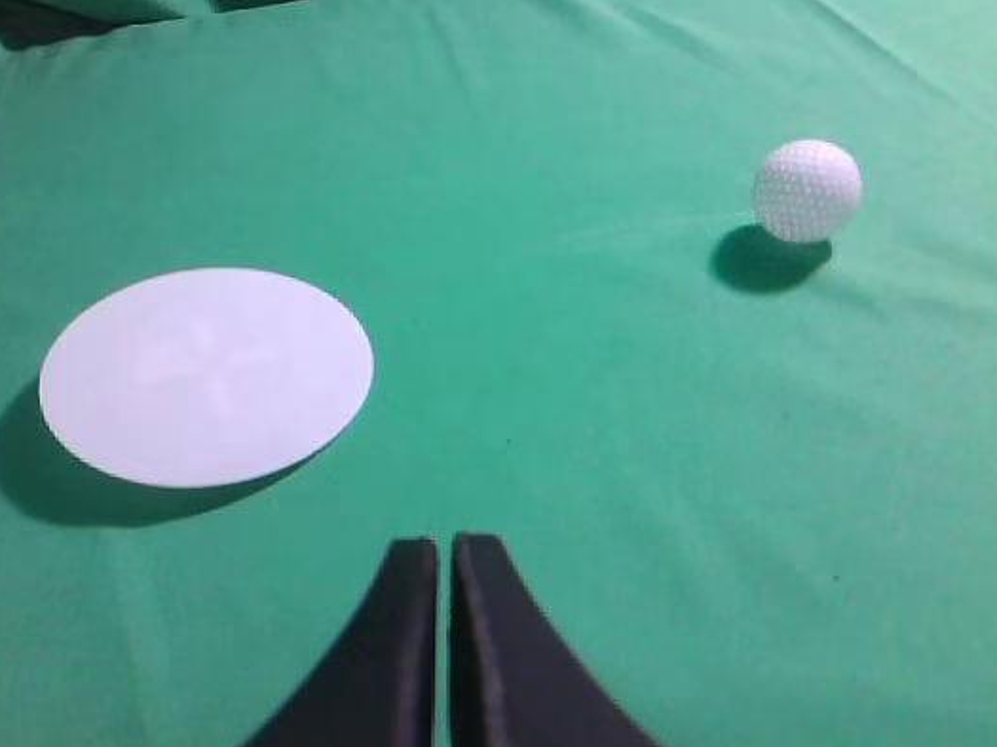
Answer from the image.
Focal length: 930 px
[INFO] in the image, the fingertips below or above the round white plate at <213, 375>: below
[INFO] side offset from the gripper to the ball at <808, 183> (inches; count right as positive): +5.5
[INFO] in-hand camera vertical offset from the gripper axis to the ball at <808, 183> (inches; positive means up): +0.3
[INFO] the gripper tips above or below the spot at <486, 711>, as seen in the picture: above
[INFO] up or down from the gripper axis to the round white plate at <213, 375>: down
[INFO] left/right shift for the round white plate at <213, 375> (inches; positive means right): -3.3
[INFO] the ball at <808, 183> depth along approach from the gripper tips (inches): 10.2
